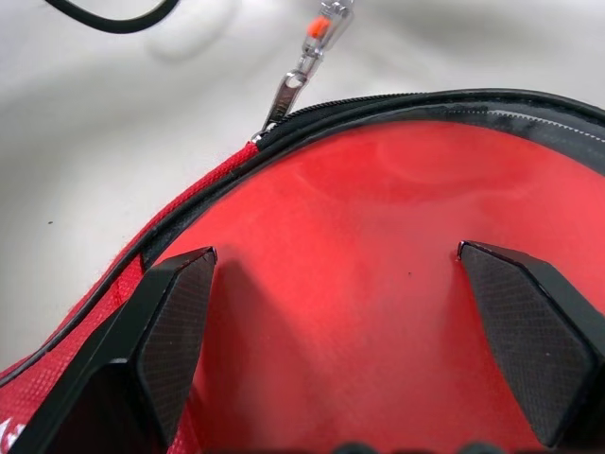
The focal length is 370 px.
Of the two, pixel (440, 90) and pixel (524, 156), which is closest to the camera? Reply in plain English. Pixel (524, 156) sits closer.
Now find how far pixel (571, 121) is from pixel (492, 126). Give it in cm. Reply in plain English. Looks like 2.6cm.
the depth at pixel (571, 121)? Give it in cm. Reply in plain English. Roughly 13.3cm from the viewpoint.
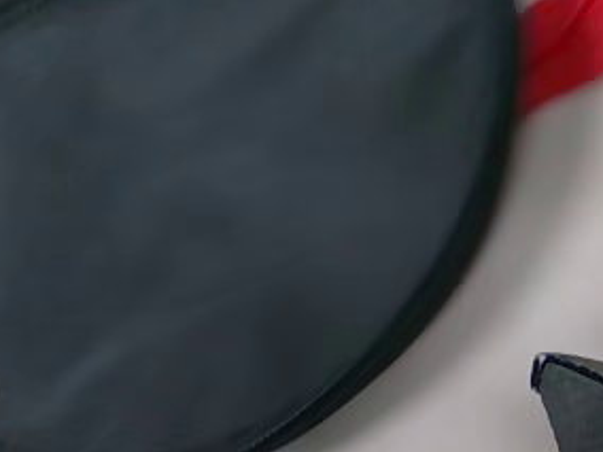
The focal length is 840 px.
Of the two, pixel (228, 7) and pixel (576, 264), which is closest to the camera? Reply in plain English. Pixel (576, 264) sits closer.
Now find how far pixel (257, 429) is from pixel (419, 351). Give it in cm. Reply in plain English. Looks like 3.3cm.
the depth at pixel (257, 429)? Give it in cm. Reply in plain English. Roughly 15.5cm from the viewpoint.
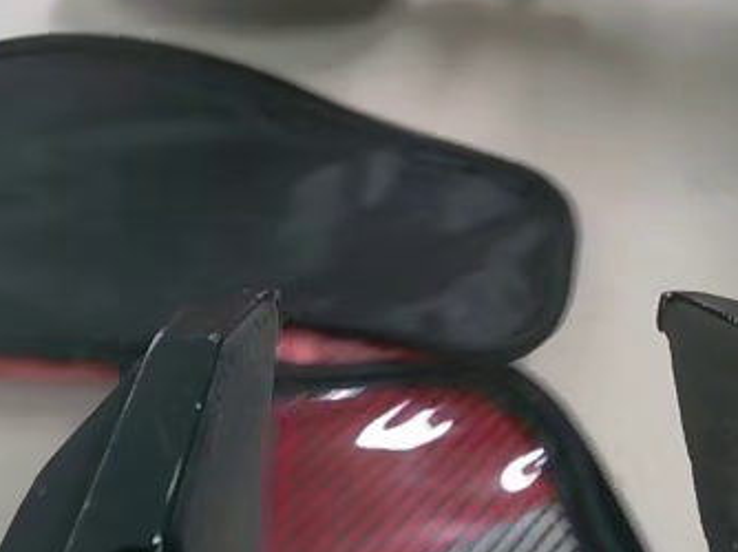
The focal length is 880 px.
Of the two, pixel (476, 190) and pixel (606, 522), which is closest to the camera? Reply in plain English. Pixel (606, 522) sits closer.
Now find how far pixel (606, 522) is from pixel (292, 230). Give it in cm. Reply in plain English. Looks like 13.6cm.
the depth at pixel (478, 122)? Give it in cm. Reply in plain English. Roughly 34.8cm from the viewpoint.
